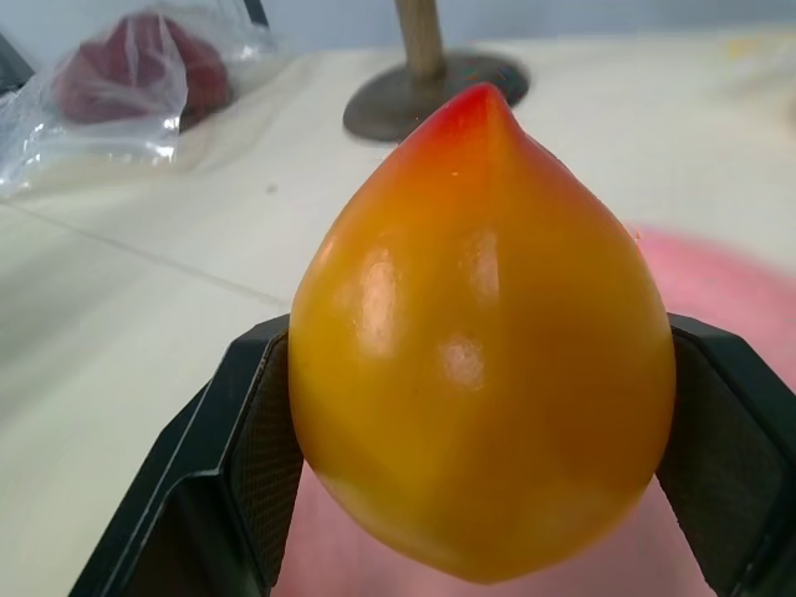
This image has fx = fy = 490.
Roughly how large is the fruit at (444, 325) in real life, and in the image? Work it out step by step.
Real size ≈ 6.2 cm
Endpoints: (339, 213), (622, 516)
Apparent size = √((622 - 339)² + (516 - 213)²) = 415 px
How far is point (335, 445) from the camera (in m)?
0.07
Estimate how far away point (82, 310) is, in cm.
31.9
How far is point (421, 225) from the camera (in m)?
0.07
